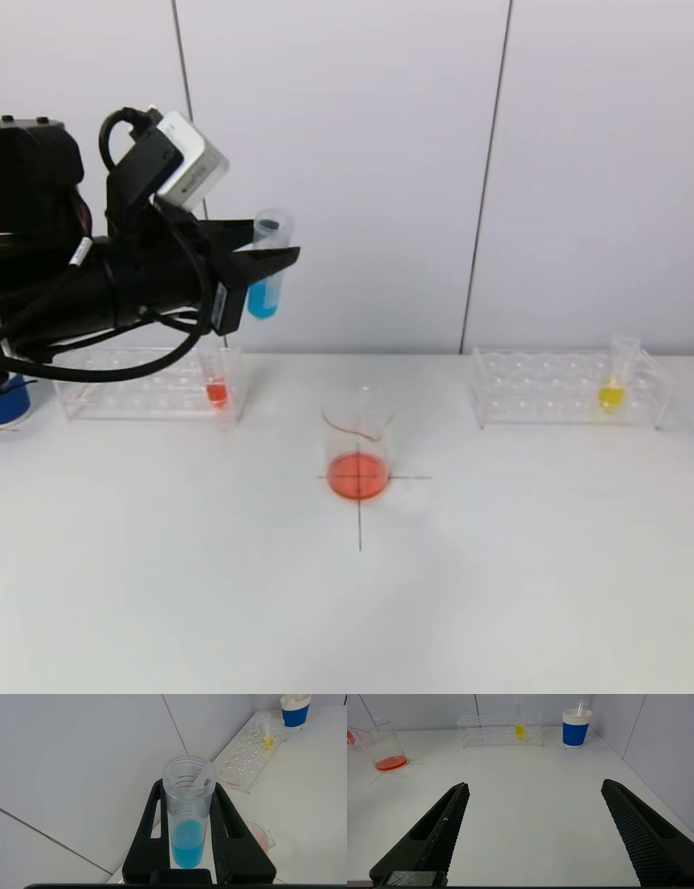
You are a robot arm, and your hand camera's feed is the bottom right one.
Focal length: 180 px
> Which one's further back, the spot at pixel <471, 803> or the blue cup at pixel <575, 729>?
the blue cup at pixel <575, 729>
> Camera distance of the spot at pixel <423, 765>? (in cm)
44.7 centimetres
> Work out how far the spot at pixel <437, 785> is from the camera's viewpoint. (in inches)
14.7 inches
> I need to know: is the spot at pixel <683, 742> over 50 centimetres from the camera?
no
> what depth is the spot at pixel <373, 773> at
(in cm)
41.9 centimetres
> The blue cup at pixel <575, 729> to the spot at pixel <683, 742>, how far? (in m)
0.237 metres
